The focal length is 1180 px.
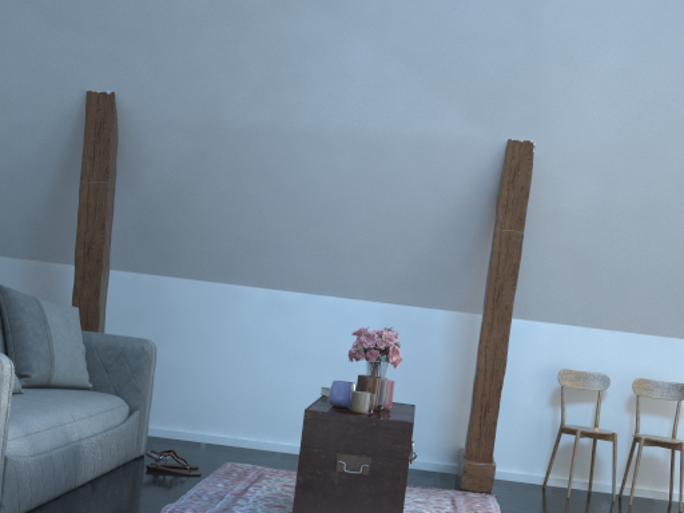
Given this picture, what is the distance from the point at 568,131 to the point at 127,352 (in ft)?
8.26

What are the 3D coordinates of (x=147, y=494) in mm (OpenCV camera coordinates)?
(-830, 1020, 5042)

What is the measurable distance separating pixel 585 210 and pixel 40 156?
3.01 metres

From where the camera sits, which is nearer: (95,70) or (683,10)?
(683,10)

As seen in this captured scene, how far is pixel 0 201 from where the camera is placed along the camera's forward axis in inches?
271

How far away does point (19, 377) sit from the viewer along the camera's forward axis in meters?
5.58

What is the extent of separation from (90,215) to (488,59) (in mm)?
2261

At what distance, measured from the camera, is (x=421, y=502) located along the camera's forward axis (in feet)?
18.5

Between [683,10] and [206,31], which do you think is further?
[206,31]

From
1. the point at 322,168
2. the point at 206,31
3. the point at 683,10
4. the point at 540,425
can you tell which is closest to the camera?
the point at 683,10

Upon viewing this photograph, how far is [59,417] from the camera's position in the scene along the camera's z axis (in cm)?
490

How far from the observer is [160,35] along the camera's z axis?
6096 millimetres

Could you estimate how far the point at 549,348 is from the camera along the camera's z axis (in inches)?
272

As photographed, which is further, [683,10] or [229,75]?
[229,75]

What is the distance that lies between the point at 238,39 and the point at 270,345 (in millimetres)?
1877

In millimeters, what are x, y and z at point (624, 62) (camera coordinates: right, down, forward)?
(1387, -951, 5837)

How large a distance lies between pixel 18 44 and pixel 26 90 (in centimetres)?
26

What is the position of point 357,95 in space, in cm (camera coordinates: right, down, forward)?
(8, -82, 616)

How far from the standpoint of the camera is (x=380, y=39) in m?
5.94

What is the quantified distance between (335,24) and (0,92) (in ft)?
6.14

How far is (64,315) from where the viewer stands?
587 centimetres

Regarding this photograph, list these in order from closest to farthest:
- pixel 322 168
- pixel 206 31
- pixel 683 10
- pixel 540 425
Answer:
pixel 683 10 → pixel 206 31 → pixel 322 168 → pixel 540 425

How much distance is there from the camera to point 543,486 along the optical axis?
6.73 metres
